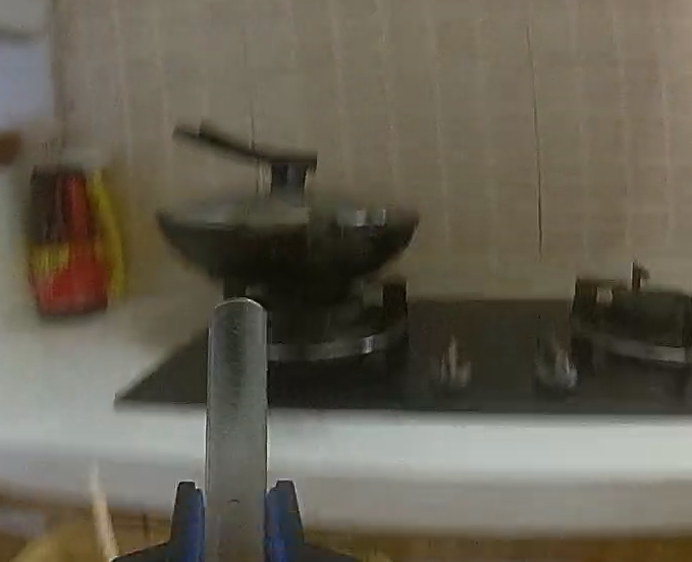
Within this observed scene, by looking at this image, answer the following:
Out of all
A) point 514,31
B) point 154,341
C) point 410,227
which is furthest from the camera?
point 514,31

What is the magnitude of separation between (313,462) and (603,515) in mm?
220

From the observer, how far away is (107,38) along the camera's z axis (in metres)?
0.990

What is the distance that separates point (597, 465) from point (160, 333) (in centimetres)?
58.7

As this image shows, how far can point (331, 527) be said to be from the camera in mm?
444

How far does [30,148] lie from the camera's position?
1.010 m

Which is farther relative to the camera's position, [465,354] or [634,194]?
[634,194]

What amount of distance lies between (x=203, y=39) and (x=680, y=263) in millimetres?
855

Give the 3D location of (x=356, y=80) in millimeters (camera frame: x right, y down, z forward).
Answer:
(23, -314, 953)

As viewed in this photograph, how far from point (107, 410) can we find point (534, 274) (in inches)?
26.99

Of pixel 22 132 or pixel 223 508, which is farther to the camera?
pixel 22 132

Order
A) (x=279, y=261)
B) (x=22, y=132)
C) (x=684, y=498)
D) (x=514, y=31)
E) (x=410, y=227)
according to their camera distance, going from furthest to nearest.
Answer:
(x=22, y=132) > (x=514, y=31) > (x=410, y=227) > (x=279, y=261) > (x=684, y=498)

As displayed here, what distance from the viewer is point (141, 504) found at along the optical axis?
468mm

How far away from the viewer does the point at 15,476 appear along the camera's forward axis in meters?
0.486

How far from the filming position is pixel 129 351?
28.71 inches

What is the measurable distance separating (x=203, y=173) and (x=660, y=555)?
86.5 cm

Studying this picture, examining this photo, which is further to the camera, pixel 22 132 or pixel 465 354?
pixel 22 132

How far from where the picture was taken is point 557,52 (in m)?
0.896

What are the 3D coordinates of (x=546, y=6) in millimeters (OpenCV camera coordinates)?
(325, -430, 883)

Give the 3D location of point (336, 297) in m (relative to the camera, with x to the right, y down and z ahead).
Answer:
(-0.010, 0.019, 0.724)

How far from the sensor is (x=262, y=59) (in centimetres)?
96.4

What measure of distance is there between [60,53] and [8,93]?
4.78 inches

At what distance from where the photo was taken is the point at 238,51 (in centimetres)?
96.7
